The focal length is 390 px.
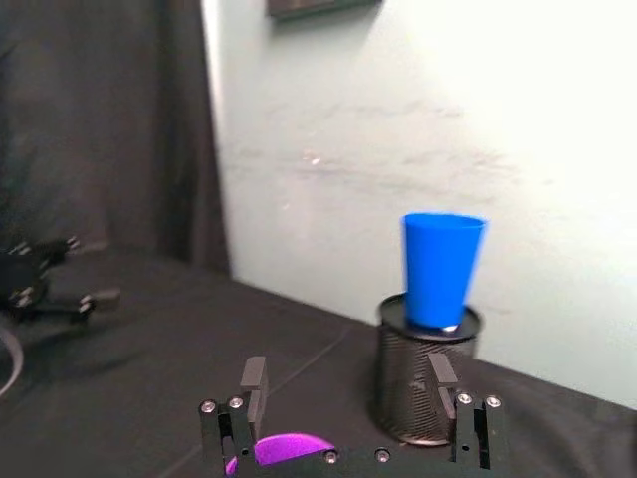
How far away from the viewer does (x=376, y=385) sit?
334 mm

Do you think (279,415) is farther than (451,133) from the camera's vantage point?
No

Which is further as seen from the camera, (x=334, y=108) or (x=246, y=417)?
(x=334, y=108)

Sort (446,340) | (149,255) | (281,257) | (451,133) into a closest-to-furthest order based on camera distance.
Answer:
(446,340) → (451,133) → (149,255) → (281,257)

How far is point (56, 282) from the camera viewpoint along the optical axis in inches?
24.56

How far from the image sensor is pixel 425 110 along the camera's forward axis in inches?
27.05

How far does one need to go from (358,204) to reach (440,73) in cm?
28.6

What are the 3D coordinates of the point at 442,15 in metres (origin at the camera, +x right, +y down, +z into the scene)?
(0.205, -0.369, 0.638)

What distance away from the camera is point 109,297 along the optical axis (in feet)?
1.135

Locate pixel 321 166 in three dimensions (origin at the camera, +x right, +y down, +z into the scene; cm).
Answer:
(0.9, -15.8, 84.9)

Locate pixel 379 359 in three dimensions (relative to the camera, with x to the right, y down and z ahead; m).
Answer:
(0.051, 0.100, 0.326)

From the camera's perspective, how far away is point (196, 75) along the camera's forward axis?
2.985ft

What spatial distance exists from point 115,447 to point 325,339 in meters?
0.244

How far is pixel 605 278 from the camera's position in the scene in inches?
22.53

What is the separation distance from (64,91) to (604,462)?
36.22 inches

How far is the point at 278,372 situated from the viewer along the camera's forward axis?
0.402 metres

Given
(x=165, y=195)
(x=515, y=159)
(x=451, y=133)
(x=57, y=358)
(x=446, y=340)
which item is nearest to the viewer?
(x=446, y=340)

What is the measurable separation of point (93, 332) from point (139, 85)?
0.559 metres

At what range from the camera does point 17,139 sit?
2.224 ft

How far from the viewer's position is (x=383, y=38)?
0.707 meters

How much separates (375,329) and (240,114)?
2.261ft

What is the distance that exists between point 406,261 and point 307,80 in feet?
2.092
